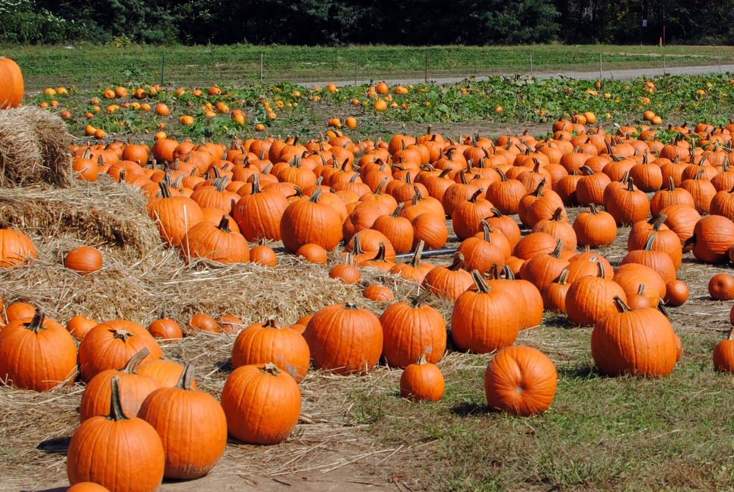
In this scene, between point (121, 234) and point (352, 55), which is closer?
point (121, 234)

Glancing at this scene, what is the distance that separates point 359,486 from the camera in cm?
421

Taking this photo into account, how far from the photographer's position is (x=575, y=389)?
5.33 m

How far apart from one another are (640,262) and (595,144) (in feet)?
21.5

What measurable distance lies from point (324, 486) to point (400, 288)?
298 cm

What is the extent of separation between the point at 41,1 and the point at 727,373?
175 ft

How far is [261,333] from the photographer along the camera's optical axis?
5414 millimetres

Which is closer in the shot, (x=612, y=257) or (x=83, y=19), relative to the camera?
(x=612, y=257)

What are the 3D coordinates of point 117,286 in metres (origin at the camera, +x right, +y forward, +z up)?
(-1.67, 6.59, -0.27)

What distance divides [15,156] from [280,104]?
38.4ft

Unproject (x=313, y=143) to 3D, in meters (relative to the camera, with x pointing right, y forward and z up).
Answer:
(-0.74, 13.65, 1.43)

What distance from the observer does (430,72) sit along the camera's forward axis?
1285 inches

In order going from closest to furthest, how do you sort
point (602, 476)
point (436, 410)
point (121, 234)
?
point (602, 476) < point (436, 410) < point (121, 234)

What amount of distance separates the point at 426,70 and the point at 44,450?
2549 centimetres

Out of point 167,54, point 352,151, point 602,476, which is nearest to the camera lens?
point 602,476

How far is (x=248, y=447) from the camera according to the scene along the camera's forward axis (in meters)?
4.73

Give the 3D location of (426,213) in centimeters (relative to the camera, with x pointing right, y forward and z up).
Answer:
(57, 934, 32)

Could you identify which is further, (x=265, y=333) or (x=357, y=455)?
(x=265, y=333)

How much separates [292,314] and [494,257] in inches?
76.2

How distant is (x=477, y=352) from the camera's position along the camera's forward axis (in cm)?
609

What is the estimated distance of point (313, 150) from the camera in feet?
44.0

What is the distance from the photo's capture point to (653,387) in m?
5.27

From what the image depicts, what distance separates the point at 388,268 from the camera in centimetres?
758
